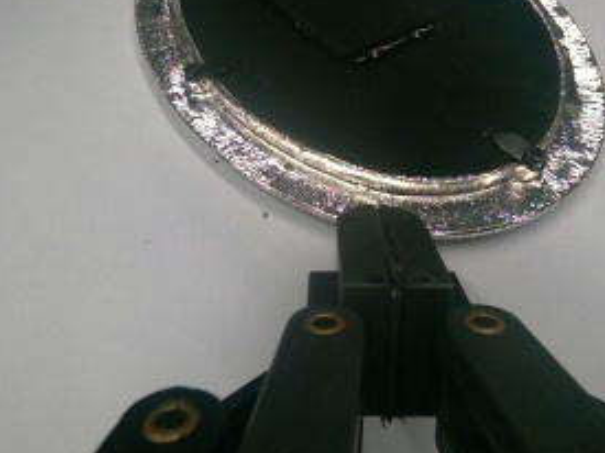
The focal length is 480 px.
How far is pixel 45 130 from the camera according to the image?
0.144 metres

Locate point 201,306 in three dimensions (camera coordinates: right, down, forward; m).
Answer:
(-0.023, 0.019, 0.113)

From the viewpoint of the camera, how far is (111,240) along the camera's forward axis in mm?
124

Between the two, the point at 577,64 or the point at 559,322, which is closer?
the point at 559,322

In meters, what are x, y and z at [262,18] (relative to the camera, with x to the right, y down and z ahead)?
(-0.012, -0.067, 0.152)

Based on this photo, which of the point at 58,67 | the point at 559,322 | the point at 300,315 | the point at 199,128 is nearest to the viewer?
the point at 300,315

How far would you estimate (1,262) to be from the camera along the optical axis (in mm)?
123

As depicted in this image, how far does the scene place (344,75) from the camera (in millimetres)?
139

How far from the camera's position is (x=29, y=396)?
106 mm

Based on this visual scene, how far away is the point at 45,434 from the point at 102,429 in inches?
0.46

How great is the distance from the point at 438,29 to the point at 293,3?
4.8 cm

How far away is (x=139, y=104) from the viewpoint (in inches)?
5.79

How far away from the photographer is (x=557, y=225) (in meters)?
0.116

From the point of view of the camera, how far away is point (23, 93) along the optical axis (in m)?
0.153

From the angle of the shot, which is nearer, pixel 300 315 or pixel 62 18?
pixel 300 315

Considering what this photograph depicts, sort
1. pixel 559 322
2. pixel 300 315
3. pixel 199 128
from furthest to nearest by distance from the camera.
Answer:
pixel 199 128 → pixel 559 322 → pixel 300 315

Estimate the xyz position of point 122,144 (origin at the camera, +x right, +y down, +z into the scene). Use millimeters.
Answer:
(-51, -24, 140)

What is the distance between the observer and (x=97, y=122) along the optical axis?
0.144 m

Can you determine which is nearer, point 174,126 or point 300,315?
point 300,315

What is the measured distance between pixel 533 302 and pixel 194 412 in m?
0.082

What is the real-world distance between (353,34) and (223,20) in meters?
0.041

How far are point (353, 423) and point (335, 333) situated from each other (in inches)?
0.66

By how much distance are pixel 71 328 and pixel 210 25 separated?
0.097m
